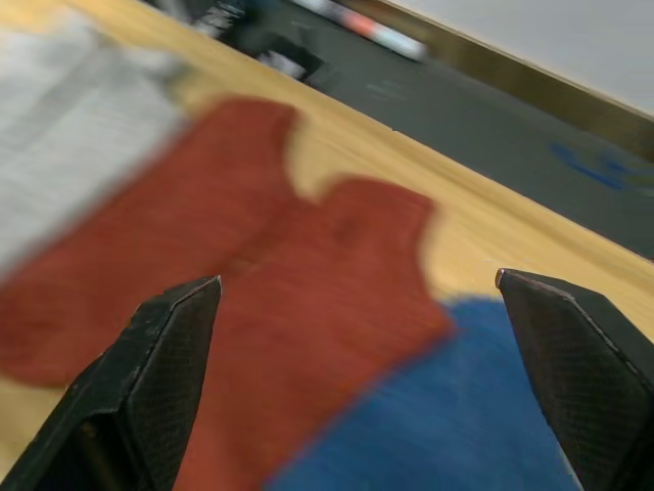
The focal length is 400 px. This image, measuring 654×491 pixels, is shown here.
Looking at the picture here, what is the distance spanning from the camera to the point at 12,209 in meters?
0.210

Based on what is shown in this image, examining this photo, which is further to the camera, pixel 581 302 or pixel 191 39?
pixel 191 39

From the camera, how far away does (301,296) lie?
176 millimetres

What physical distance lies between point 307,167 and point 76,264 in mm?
125

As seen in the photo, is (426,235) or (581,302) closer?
(581,302)

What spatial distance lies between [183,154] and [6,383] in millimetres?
137

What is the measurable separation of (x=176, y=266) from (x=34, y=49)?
20.0cm

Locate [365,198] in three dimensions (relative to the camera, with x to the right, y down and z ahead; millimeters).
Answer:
(18, -21, 192)

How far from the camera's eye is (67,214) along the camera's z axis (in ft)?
0.681

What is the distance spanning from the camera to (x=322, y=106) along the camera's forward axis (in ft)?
0.731

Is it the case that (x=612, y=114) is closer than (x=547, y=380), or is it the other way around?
(x=547, y=380)

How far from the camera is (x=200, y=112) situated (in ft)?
0.756

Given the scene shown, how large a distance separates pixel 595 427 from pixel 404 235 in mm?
119

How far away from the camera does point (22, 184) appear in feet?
0.714

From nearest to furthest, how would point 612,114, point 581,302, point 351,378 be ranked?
point 581,302 < point 351,378 < point 612,114

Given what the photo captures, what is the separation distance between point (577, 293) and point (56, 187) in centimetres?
24.5

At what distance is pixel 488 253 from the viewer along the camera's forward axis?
173 millimetres

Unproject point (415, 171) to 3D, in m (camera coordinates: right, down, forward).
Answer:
(0.044, -0.035, 0.196)

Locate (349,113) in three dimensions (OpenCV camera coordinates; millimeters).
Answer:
(13, -72, 218)

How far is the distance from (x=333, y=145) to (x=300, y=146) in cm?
1.8

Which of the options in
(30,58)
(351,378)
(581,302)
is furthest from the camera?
(30,58)

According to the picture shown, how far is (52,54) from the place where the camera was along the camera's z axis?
0.848 ft

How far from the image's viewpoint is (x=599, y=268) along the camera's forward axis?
0.165 meters
